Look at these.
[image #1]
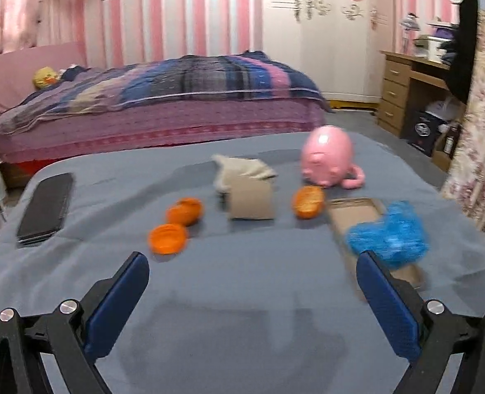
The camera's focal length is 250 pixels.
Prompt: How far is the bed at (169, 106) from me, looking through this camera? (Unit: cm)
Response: 110.9cm

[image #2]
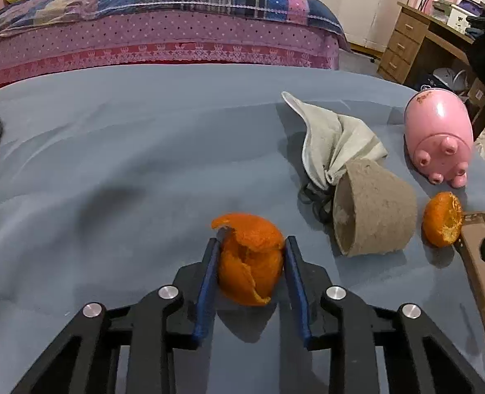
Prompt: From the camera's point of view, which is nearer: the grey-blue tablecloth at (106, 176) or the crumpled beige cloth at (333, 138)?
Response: The grey-blue tablecloth

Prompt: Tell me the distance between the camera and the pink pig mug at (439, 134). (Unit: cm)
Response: 16.5cm

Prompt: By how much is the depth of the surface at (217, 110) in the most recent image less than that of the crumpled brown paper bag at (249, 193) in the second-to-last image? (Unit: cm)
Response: 12.4cm

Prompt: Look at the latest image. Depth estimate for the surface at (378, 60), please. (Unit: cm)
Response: 218.8cm

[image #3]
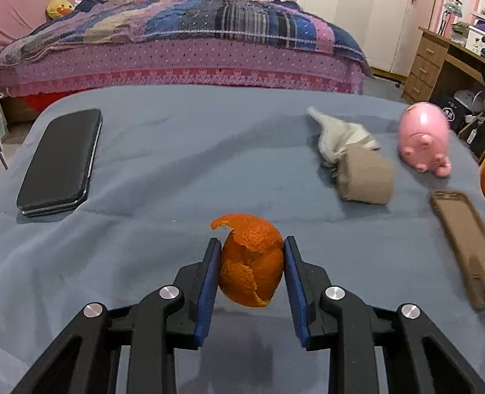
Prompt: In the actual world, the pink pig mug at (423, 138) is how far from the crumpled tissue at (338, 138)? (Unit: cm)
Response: 11.5cm

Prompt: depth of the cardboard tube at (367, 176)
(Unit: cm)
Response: 21.2cm

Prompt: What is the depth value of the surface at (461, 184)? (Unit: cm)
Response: 26.1cm

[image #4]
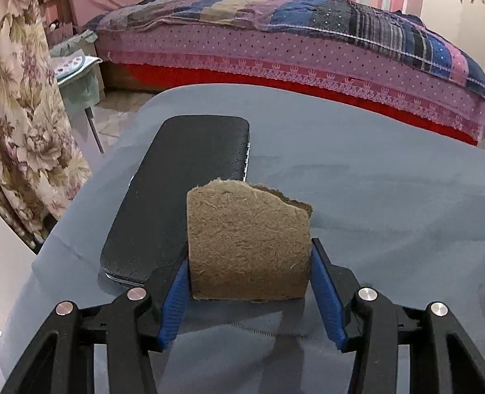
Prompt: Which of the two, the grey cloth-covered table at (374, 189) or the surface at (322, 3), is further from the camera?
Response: The surface at (322, 3)

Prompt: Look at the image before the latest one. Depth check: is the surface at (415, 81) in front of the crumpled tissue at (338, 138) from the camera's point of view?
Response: No

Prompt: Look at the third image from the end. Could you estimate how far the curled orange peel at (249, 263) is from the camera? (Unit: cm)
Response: 10.5cm

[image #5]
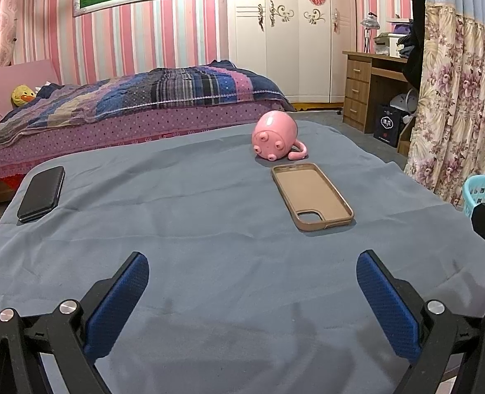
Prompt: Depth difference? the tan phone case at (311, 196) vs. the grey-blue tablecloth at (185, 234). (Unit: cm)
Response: 5.2cm

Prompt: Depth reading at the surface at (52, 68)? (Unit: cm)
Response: 226.9cm

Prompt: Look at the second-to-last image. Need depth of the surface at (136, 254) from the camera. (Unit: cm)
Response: 13.8cm

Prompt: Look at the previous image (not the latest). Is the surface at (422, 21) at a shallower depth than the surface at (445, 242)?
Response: No

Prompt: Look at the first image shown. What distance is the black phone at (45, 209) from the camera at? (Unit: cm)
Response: 29.5cm

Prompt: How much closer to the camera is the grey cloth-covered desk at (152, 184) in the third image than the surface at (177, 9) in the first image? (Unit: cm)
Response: 211.8cm

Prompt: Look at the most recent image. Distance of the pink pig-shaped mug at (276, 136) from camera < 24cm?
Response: No

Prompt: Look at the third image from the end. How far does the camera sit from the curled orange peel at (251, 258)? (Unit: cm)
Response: 10.6cm

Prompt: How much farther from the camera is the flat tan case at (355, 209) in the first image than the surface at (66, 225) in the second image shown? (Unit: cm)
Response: 19.0cm

